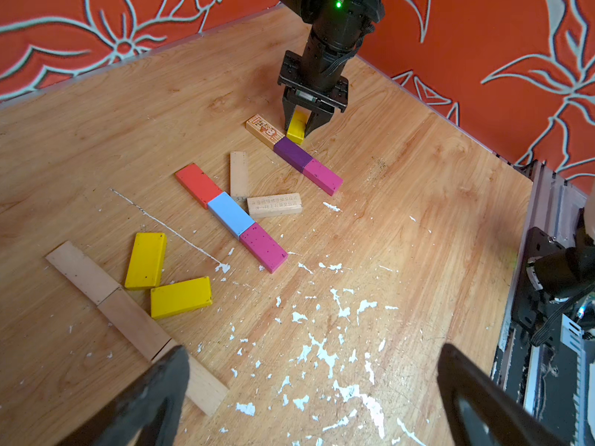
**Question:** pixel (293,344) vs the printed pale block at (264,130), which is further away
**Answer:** The printed pale block at (264,130).

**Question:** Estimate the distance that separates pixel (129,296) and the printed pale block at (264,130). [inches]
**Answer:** Approx. 11.0 inches.

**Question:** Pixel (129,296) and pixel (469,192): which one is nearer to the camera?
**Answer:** Pixel (129,296).

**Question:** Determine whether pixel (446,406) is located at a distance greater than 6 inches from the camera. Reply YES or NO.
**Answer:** NO.

